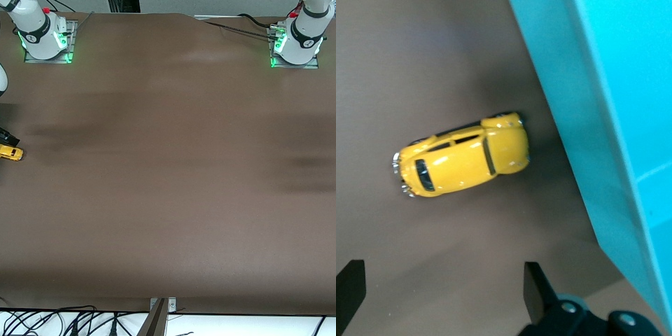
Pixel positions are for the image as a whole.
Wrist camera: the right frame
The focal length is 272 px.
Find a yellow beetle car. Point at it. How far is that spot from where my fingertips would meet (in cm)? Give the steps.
Where the fingertips would meet: pixel (447, 267), depth ≈ 16.4 cm
Yellow beetle car: pixel (462, 163), depth ≈ 19.8 cm
Ahead = object depth - fingertip depth = 19.8 - 16.4 = 3.4 cm
Right of the fingertips ≈ 0.9 cm
Down from the fingertips ≈ -6.4 cm
Total distance = sqrt(ahead^2 + right^2 + down^2) = sqrt(3.4^2 + 0.9^2 + (-6.4)^2) = 7.3 cm
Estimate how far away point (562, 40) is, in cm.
14.3
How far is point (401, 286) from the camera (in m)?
0.258
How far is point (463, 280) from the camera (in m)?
0.265
